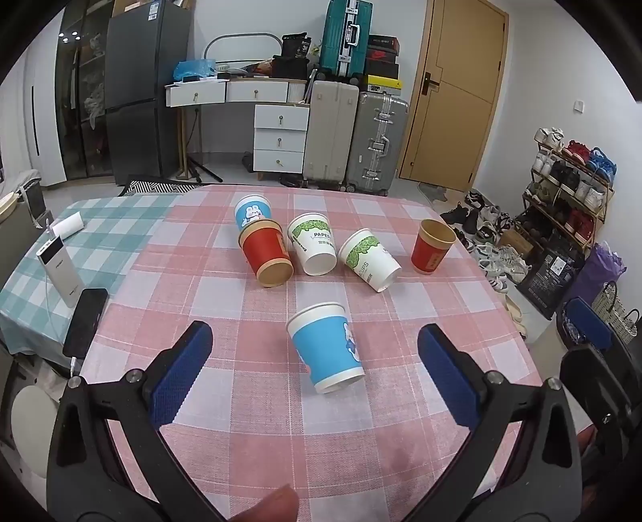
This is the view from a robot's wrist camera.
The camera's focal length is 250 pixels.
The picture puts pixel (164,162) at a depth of 154 centimeters.
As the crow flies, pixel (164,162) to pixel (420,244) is 188 centimeters.
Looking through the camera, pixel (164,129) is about 141 centimeters away.
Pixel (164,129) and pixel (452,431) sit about 208 centimeters from each other.
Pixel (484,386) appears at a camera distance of 6 centimeters.
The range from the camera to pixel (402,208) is 65 centimeters.
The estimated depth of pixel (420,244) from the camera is 41 centimeters.
